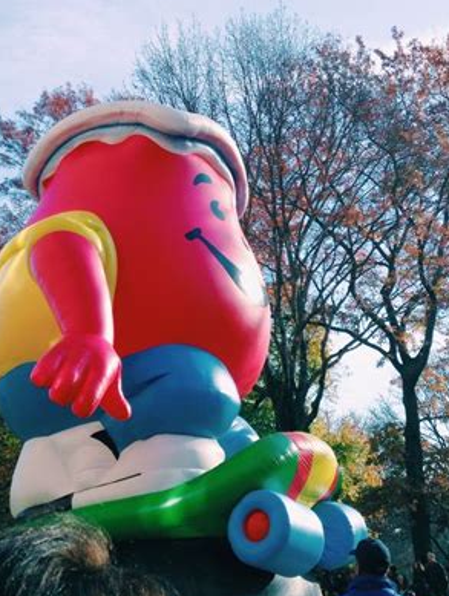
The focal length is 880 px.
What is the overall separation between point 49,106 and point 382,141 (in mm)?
6443

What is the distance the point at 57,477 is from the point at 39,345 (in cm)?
89

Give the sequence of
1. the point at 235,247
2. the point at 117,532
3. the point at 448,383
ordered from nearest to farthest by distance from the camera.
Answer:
the point at 117,532
the point at 235,247
the point at 448,383

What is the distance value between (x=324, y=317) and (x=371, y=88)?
391 centimetres

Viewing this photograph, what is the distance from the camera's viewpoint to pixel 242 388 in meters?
6.67

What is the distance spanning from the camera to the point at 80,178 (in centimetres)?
636

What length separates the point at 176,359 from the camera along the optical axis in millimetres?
5785

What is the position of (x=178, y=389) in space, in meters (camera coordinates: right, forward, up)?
(-0.30, 5.66, -0.59)

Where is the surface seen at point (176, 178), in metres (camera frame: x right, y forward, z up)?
(-0.35, 6.36, 0.87)

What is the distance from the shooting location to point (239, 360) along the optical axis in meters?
6.33

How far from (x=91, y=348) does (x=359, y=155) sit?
404 inches

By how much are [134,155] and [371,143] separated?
337 inches

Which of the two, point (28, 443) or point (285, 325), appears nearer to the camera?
point (28, 443)

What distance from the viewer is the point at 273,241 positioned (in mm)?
14169

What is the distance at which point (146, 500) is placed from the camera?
5294 millimetres

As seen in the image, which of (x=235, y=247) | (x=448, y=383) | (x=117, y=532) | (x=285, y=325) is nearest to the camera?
(x=117, y=532)

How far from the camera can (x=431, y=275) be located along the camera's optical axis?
1517 cm

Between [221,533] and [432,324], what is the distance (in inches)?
416

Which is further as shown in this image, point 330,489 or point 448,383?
point 448,383

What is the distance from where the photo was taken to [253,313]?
6.35 m

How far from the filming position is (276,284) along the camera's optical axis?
13909mm

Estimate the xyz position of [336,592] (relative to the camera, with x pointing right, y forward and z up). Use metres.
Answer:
(1.68, 13.40, -4.42)

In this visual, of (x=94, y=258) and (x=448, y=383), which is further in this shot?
(x=448, y=383)
